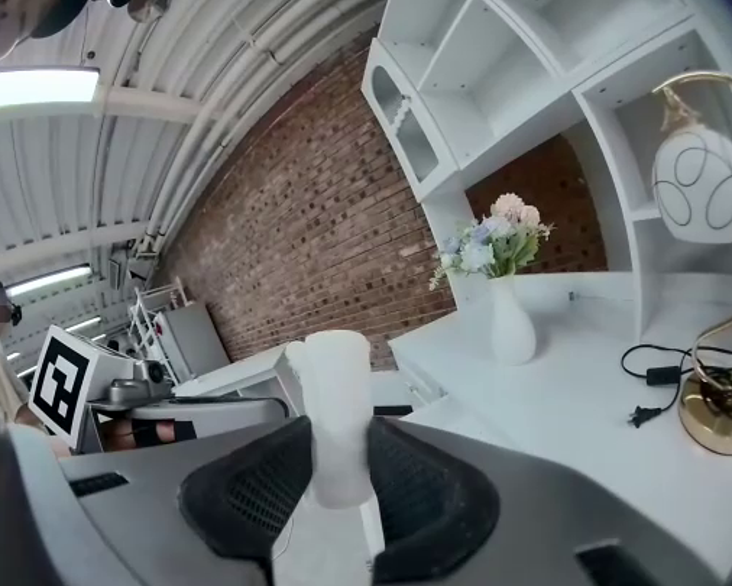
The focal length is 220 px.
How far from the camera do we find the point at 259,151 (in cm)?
147.2

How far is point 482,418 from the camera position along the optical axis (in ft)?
1.13

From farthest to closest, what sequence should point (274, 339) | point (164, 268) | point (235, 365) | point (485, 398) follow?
point (164, 268), point (274, 339), point (235, 365), point (485, 398)

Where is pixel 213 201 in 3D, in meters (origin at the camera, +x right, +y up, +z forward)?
(-1.514, 0.955, 1.824)

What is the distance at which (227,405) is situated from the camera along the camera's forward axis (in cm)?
11.3

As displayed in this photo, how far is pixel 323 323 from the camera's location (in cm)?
161.8

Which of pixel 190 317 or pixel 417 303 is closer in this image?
pixel 417 303

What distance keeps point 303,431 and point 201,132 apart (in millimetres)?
2136

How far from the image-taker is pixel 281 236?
1.58 m

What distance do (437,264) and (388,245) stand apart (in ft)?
0.99

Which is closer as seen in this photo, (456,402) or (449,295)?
(456,402)

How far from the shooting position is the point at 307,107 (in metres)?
1.24

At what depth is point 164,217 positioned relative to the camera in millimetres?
1828

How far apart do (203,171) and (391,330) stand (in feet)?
7.08

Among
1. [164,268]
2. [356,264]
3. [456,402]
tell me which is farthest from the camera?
[164,268]

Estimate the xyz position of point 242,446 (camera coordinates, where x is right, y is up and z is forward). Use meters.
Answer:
(-0.042, -0.053, 0.058)

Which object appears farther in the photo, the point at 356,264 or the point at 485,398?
the point at 356,264

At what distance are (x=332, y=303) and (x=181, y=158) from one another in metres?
1.76

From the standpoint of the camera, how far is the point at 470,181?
822 millimetres

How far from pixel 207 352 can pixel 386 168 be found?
2539mm

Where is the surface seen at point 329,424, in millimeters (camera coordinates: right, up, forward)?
(-17, -64, 94)

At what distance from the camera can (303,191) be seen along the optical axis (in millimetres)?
1415

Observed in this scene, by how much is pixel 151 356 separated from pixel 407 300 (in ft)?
12.74
